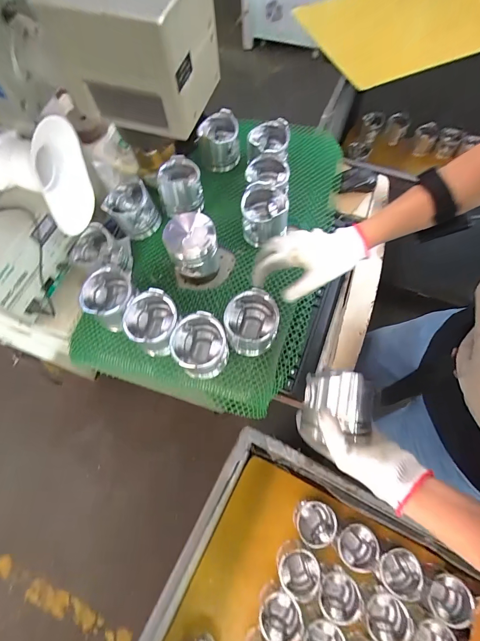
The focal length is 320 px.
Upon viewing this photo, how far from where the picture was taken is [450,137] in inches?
48.96

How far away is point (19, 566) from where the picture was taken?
105.2cm

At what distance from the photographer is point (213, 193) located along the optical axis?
0.704 m

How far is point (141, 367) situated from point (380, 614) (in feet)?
2.453

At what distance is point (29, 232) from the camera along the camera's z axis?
21.58 inches

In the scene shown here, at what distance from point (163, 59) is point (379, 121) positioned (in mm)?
1371

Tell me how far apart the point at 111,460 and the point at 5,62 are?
1177 mm

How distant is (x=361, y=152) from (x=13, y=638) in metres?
2.562

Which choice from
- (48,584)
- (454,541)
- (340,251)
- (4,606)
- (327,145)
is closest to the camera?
(454,541)

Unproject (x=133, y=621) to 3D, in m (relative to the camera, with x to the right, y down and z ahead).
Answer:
(-0.344, 0.975, 1.026)

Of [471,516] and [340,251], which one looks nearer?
[471,516]

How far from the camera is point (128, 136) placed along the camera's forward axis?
33.8cm

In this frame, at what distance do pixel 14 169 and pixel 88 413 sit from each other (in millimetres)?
866

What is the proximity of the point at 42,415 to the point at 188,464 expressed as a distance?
54.8cm

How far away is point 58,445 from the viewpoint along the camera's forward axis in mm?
1132

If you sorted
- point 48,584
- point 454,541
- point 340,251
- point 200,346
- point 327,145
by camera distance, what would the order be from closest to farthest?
point 454,541 < point 340,251 < point 200,346 < point 327,145 < point 48,584

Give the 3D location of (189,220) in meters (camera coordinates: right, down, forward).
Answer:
(-0.089, -0.178, 0.565)

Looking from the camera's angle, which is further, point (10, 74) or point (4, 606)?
point (4, 606)

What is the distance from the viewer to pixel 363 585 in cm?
71.9

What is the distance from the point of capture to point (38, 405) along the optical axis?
110.2cm

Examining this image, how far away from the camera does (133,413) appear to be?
118.0 centimetres

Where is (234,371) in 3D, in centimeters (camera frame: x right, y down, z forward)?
(-0.9, 8.9, 56.0)

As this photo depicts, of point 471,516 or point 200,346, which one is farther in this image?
point 200,346
